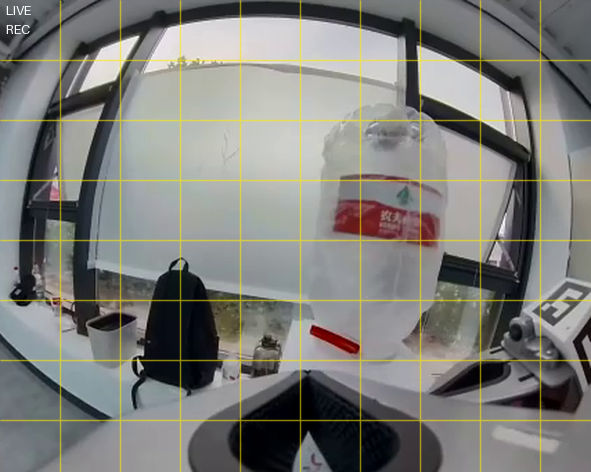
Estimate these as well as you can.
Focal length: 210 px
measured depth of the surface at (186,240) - 101.3 centimeters.
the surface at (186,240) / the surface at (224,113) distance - 68.6 centimeters.
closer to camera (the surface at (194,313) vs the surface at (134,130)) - The surface at (194,313).
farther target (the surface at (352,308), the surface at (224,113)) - The surface at (224,113).
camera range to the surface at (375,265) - 29.6 centimeters.
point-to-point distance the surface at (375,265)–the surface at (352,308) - 8.1 centimeters.
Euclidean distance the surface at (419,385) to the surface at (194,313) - 78.9 centimeters.
